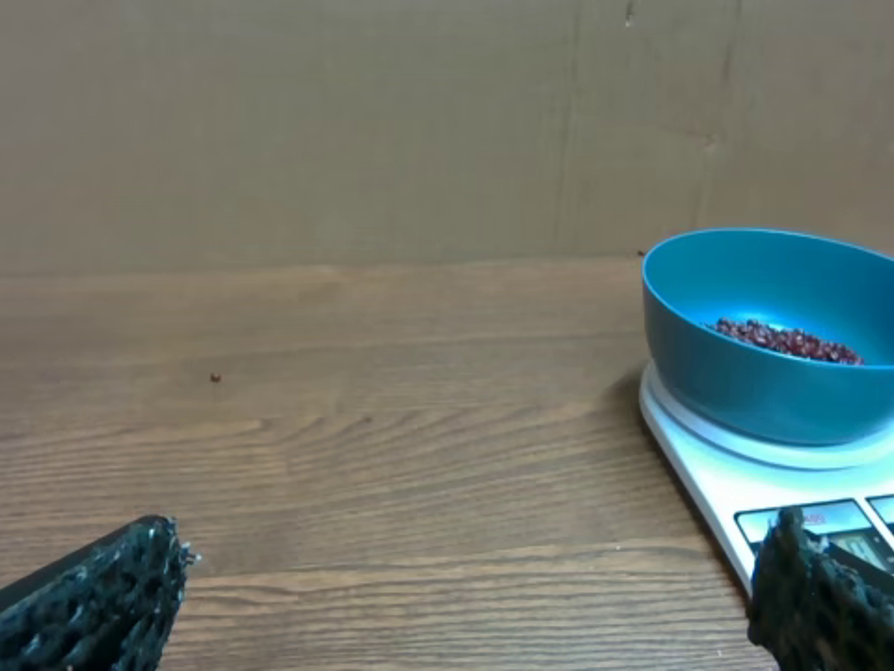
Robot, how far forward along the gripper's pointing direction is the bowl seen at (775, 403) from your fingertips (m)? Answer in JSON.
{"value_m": 0.175}
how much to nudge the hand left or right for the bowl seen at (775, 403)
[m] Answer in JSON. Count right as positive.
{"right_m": 0.142}
